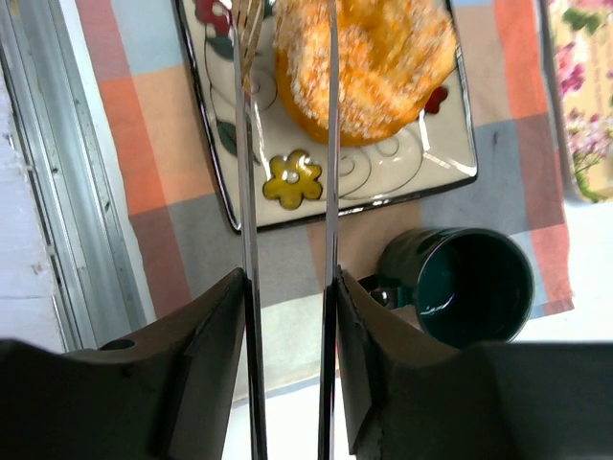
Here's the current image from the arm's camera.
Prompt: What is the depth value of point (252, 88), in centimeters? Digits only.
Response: 29.5

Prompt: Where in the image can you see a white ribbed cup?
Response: Not found.

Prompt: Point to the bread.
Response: (374, 57)

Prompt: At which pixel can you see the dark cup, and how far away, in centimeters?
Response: (469, 283), 31.5 centimetres

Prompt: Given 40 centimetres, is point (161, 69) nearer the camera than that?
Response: Yes.

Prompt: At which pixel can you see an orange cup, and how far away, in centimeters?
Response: Can't see any orange cup.

